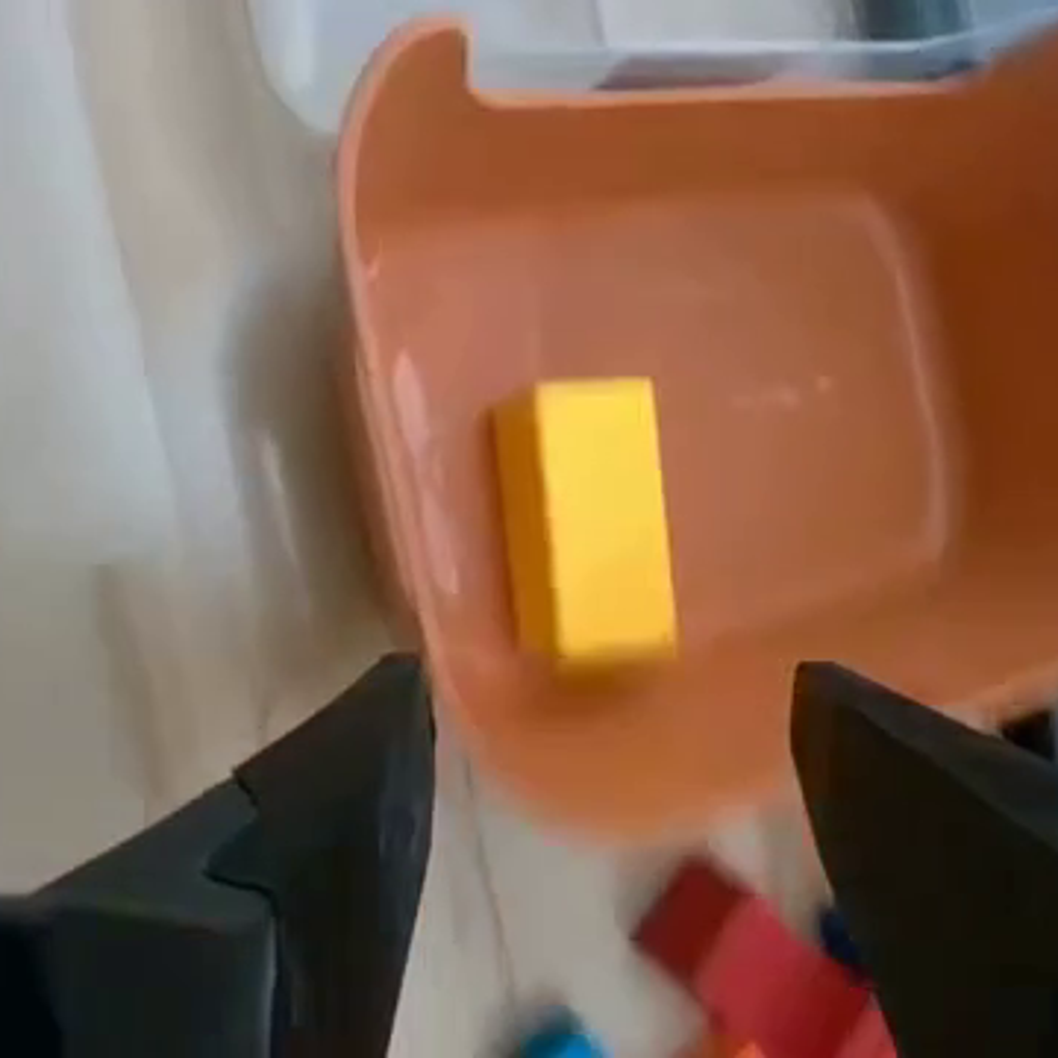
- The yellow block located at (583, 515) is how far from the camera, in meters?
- 0.220 m
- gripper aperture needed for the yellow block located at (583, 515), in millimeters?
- 39 mm
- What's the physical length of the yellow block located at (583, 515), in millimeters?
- 69 mm
